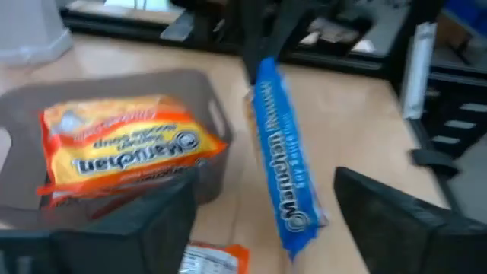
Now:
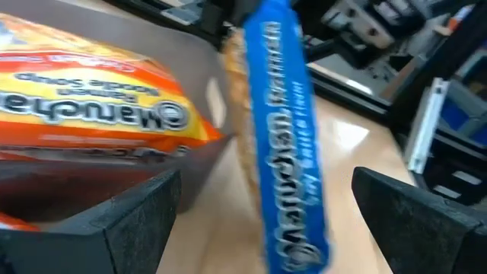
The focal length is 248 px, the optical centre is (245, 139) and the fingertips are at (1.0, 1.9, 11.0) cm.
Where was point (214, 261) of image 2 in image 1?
[242, 227]
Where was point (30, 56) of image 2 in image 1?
[95, 129]
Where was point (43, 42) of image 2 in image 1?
[97, 115]
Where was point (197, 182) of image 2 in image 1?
[217, 177]
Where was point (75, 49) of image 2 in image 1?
[115, 113]
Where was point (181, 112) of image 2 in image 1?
[192, 136]
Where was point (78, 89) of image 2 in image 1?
[127, 142]
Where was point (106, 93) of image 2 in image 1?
[143, 140]
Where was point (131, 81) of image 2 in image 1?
[155, 124]
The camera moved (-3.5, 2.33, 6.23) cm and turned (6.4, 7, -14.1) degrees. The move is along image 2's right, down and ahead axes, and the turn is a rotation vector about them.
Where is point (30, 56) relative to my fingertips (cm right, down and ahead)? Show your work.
In image 1: (95, 129)
Lens distortion: small
Without the rotation = (95, 129) rotated by (-6.4, -7, 14.1) degrees = (56, 114)
Parallax in y = 114 - 56 = 58 px
Pixels from centre = 114 - 139 = -25 px
Depth = (focal length * move down - pixels from centre * move ahead) / parallax = (248 * 2.33 - (-25) * 6.23) / 58 = (577.84 - (-155.75)) / 58 = 733.59 / 58 = 12.6 cm
Right of the camera ~ -11.1 cm
Down from the camera ~ -4.3 cm
Offset = (right, down, depth) - fingertips = (-11.1, -4.3, 12.6) - (1.0, 1.9, 11.0) = (-12.1, -6.2, 1.6) cm
Would the fingertips close on that exact spot? no
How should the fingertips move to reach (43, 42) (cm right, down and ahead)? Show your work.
In image 1: (97, 115)
Lens distortion: small
Without the rotation = (97, 115) rotated by (-6.4, -7, 14.1) degrees = (63, 100)
Parallax in y = 100 - 42 = 58 px
Pixels from centre = 100 - 139 = -39 px
Depth = (focal length * move down - pixels from centre * move ahead) / parallax = (248 * 2.33 - (-39) * 6.23) / 58 = (577.84 - (-242.97)) / 58 = 820.81 / 58 = 14.2 cm
Right of the camera ~ -11.7 cm
Down from the camera ~ -5.7 cm
Offset = (right, down, depth) - fingertips = (-11.7, -5.7, 14.2) - (1.0, 1.9, 11.0) = (-12.7, -7.6, 3.2) cm
Would the fingertips close on that exact spot? no
